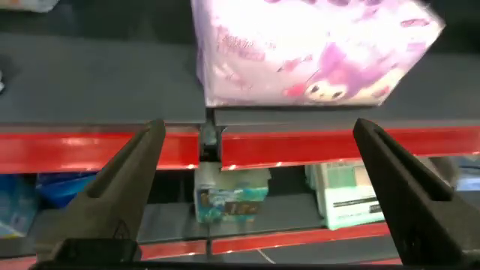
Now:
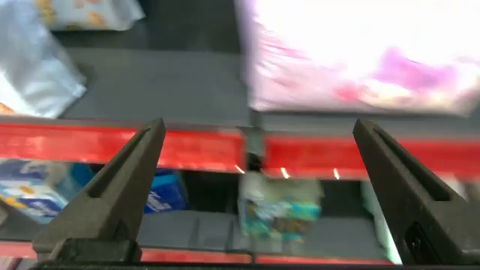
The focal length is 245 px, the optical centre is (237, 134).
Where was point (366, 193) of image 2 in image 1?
[310, 172]
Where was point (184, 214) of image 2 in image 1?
hidden
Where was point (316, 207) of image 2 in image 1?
[265, 189]
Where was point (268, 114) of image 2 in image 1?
[221, 109]
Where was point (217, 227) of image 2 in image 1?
[170, 218]
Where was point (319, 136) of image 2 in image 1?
[269, 129]
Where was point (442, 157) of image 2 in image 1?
hidden
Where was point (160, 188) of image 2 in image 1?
hidden
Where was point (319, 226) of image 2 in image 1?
[267, 205]
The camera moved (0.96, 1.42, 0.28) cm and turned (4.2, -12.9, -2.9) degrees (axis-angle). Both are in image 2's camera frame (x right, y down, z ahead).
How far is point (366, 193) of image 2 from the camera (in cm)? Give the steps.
In image 1: (310, 172)
Lens distortion: small
With the camera's turn undone = (310, 172) rotated by (-4.2, 12.9, 2.9) degrees = (374, 201)
Parallax in x = 374 - 366 = 8 px, too small to triangulate
Estimated depth ~ 59.9 cm
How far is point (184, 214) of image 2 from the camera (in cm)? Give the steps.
In image 1: hidden, so can't triangulate
Estimated depth ~ 61.6 cm
